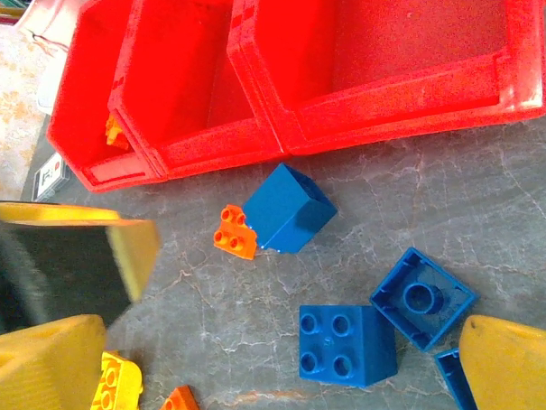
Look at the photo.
* **the surface at (189, 275) camera depth:** 28cm
* **the surface at (255, 377) depth estimate:** 22cm
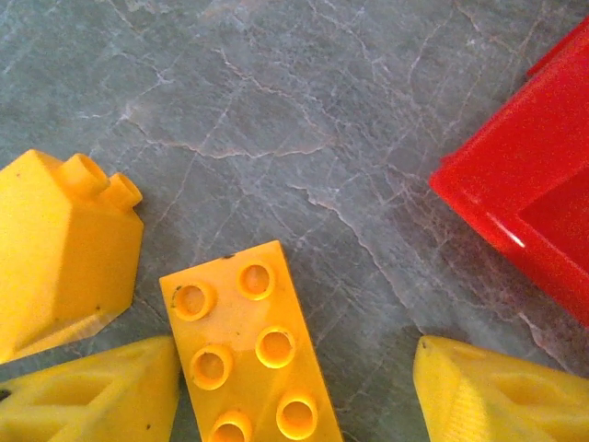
* **the surface at (41, 90) camera depth:** 11cm
* **the surface at (259, 154) depth estimate:** 10cm
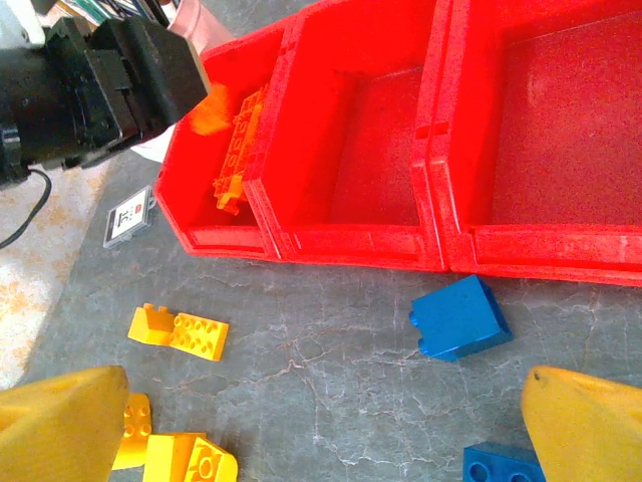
* **the surface at (387, 163) camera depth:** 29cm
* **the surface at (268, 122) depth estimate:** 26cm
